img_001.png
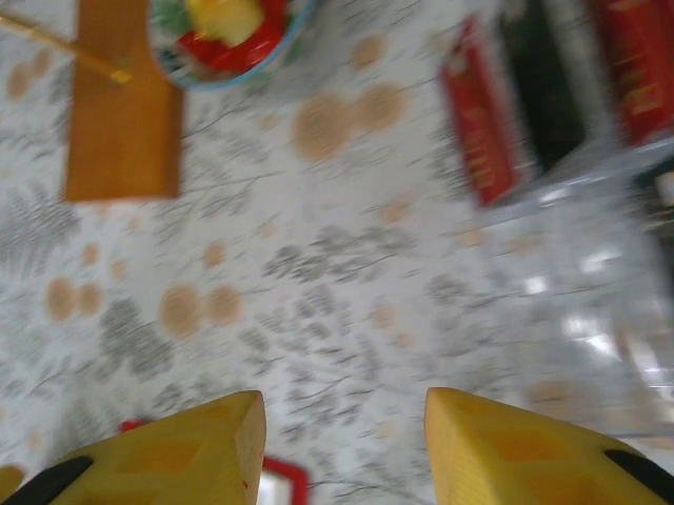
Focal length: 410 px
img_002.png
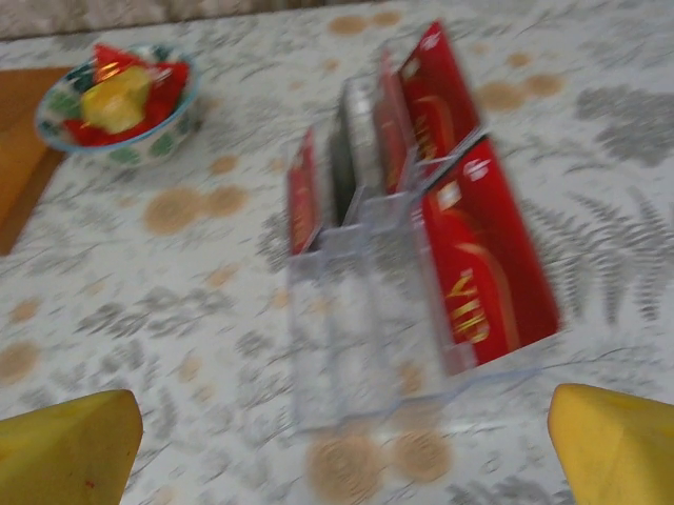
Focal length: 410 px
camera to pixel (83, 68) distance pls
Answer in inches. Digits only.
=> 13.0
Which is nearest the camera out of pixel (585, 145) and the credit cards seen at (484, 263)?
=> credit cards seen at (484, 263)
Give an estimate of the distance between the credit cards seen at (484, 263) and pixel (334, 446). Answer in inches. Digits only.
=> 5.1
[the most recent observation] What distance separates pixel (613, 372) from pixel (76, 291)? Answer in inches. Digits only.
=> 13.5
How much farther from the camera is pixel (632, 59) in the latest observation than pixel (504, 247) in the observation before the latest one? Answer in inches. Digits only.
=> 5.1
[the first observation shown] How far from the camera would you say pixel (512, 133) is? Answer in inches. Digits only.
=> 7.2
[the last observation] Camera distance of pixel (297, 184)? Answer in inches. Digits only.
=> 11.2
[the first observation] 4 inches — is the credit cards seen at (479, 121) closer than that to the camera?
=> no
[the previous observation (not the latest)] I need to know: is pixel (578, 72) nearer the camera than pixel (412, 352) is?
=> yes
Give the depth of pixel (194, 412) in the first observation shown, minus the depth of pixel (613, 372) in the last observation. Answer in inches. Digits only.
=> -5.7
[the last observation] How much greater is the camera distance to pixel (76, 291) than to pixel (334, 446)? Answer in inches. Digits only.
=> 2.7
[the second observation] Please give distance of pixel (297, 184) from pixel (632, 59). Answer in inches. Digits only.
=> 12.4
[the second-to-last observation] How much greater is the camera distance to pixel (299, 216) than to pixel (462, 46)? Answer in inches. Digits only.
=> 2.9
